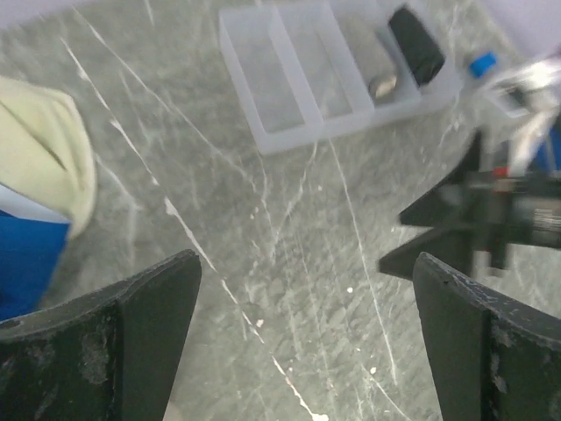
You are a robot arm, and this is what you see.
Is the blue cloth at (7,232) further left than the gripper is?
yes
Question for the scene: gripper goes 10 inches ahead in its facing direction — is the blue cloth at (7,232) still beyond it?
no
